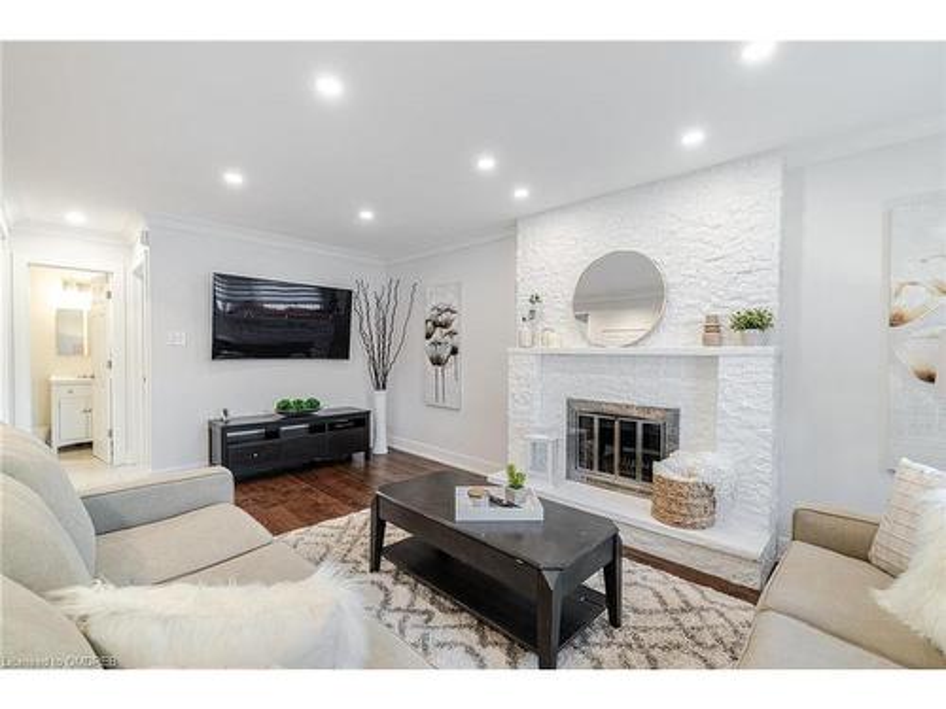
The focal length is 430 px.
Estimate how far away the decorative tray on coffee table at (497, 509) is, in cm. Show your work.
Opposite edges: (454, 503), (542, 503)
True size ~ 39.1 cm
Apparent size = 542 - 454 = 88 px
Distance = focal length * true size / apparent size = 430 * 39.1 / 88 = 191.1 cm
